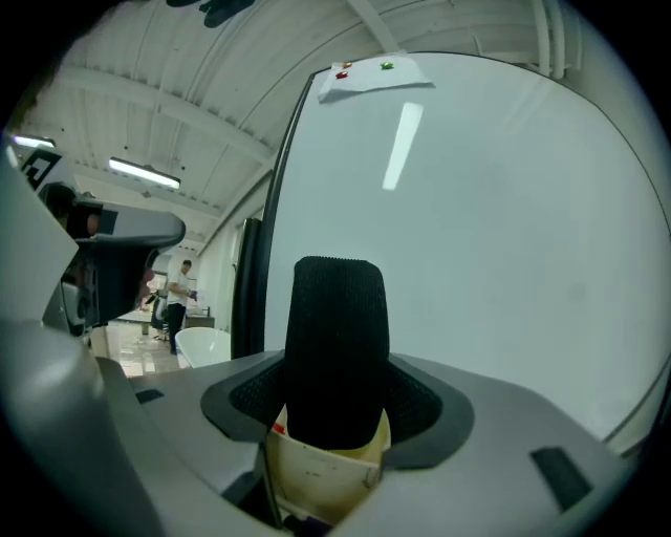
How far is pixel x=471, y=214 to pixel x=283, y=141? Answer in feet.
0.9 feet
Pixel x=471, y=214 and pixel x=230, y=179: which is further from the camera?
pixel x=230, y=179
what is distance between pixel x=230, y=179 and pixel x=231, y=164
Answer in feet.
1.1 feet
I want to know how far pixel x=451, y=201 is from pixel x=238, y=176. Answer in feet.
9.1 feet
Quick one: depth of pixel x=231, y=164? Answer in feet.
5.6 feet
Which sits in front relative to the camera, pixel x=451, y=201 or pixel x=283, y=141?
pixel x=451, y=201
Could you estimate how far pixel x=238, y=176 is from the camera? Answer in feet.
6.4 feet
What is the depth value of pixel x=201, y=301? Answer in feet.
10.3 feet
